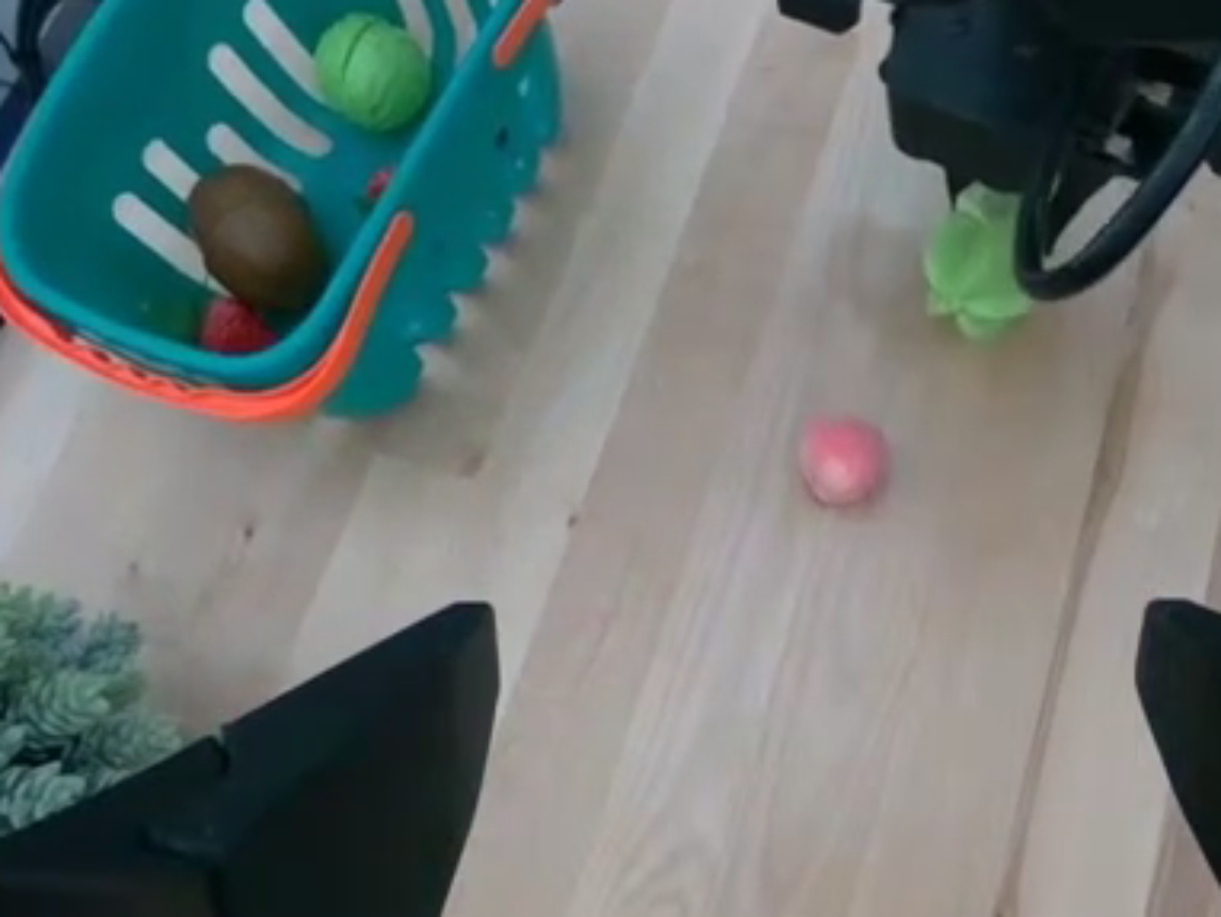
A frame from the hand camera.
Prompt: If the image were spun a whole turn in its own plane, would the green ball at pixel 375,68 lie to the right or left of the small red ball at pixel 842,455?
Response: Left

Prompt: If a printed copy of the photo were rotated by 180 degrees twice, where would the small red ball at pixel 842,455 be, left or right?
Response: Right

